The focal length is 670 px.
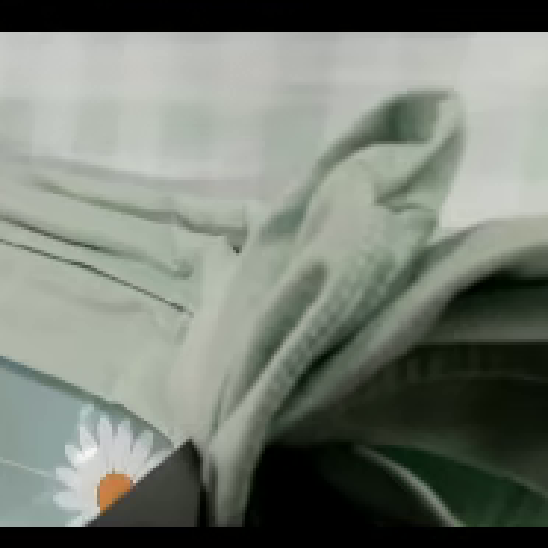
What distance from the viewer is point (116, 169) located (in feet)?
1.597

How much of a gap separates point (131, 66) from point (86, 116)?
0.164 feet

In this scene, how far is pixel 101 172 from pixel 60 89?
2.95 inches

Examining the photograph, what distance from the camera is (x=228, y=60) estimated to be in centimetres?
45.5

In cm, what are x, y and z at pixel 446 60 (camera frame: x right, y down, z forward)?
(9.7, -12.1, 40.1)

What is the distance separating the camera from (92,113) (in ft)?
1.630

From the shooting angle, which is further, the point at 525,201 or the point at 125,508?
the point at 525,201

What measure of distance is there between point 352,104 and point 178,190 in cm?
12.8

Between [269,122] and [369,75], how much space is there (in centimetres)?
6.8

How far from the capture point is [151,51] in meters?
0.479

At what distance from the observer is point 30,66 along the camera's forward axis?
0.519m

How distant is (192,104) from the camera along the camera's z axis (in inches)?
18.29

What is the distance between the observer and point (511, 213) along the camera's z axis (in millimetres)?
386

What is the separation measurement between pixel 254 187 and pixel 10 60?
9.38 inches

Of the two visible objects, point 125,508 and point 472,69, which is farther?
point 472,69

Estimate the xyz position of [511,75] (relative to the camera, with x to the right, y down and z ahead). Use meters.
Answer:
(0.128, -0.108, 0.387)

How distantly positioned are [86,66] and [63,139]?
5.6 centimetres

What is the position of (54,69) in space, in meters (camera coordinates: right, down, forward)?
(-0.166, -0.155, 0.511)

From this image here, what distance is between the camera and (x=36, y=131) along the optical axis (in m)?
0.516

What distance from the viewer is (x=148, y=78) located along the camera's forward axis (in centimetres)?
47.9
